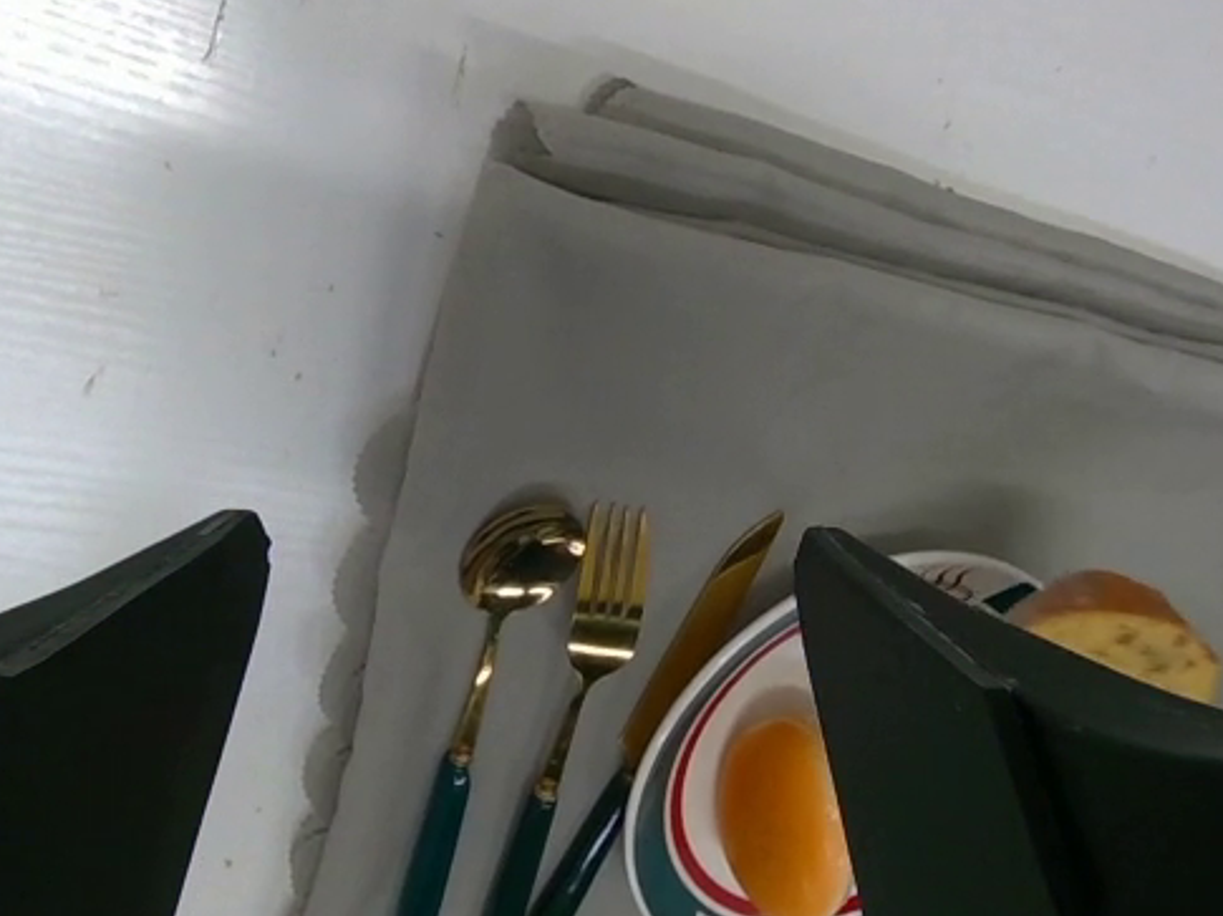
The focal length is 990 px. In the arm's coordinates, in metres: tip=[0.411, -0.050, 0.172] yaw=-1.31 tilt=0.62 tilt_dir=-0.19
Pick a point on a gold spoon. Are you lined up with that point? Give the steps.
Gold spoon: at (523, 553)
Going straight down, the gripper lands at: (391, 320)
Error right in the picture ≈ 0.033 m
Error up in the picture ≈ -0.070 m
Picture right, in the arm's axes = (cos(yaw), sin(yaw)) = (cos(-1.31), sin(-1.31)) = (0.258, -0.966)
Picture up, in the arm's axes = (-sin(yaw), cos(yaw)) = (0.966, 0.258)
Move = error right × picture right + error up × picture up = 0.033 × (0.258, -0.966) + (-0.070) × (0.966, 0.258) = (-0.059, -0.050) m
Target = tip + move = (0.411, -0.050) + (-0.059, -0.050) = (0.352, -0.100) m
Length of the move = √((-0.059)² + (-0.050)²) = 0.077 m
Lined up (within 0.02 m)? 0.077 ≥ 0.02, so no
